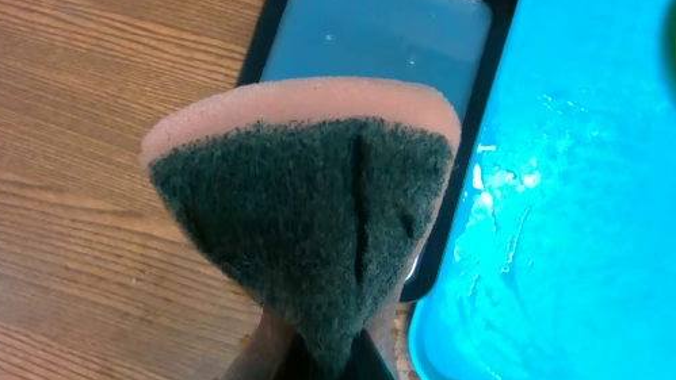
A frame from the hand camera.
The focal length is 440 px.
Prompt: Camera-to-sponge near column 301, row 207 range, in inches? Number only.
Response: 3.1

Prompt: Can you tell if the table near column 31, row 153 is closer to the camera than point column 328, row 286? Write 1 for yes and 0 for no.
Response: 0

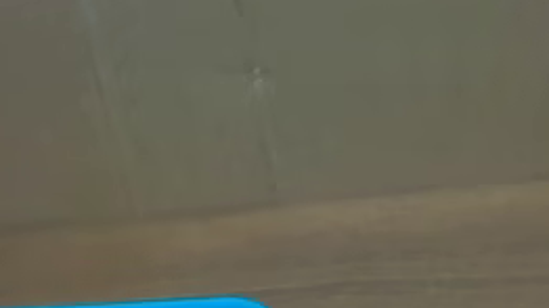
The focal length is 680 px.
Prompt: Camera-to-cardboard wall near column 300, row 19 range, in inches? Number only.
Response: 23.6

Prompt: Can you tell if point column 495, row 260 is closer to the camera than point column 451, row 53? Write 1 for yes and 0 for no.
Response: 1

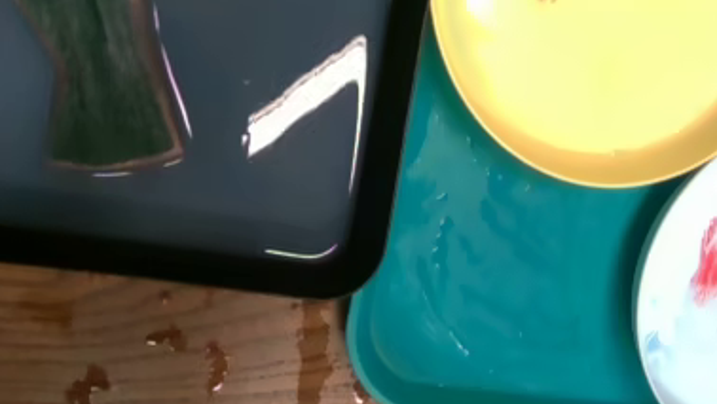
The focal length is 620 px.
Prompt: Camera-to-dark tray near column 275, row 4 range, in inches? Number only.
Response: 10.5

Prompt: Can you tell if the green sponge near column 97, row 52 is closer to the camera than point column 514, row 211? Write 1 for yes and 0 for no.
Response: 1

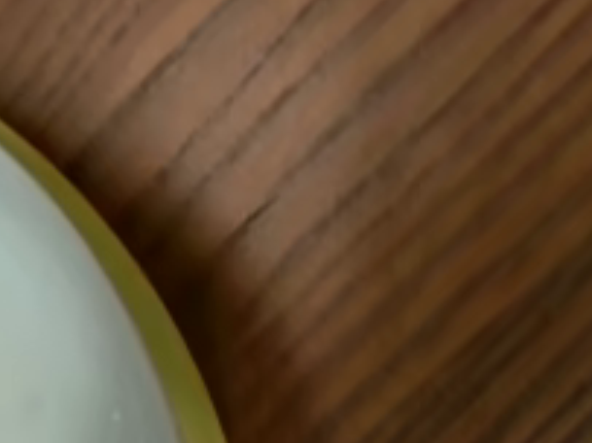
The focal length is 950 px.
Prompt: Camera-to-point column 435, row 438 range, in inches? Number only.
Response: 5.9

